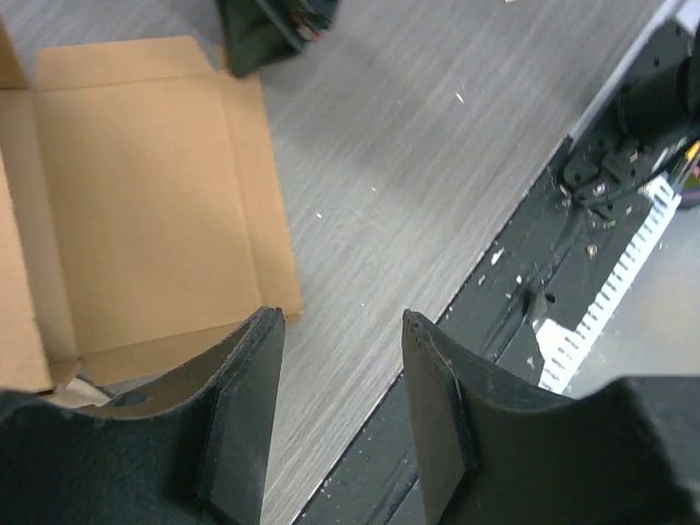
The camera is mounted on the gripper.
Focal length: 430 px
**Question:** In a straight line, how far is the box at [142, 197] from the fingertips?
a. 23 cm b. 9 cm c. 38 cm d. 14 cm
**Answer:** a

